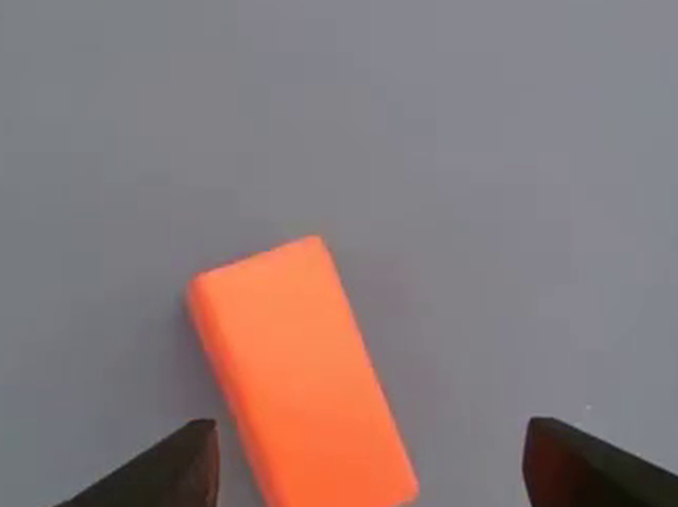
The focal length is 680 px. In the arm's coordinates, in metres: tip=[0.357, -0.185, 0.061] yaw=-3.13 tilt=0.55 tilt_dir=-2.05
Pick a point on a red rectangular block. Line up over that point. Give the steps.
Red rectangular block: pixel (304, 391)
Where the gripper would land: (308, 438)
Error right in the image ≈ -0.001 m
Error up in the image ≈ 0.010 m
Image right, in the arm's axes = (cos(yaw), sin(yaw)) = (cos(-3.13), sin(-3.13)) = (-1.000, -0.012)
Image up, in the arm's axes = (-sin(yaw), cos(yaw)) = (0.012, -1.000)
Move = error right · image right + error up · image up = -0.001 · (-1.000, -0.012) + 0.010 · (0.012, -1.000) = (0.001, -0.010) m
Goal = tip + move = (0.357, -0.185) + (0.001, -0.010) = (0.358, -0.195) m
Length of the move = √(0.001² + (-0.010)²) = 0.010 m
Lined up before moving (within 0.02 m)? 0.010 < 0.02, so yes
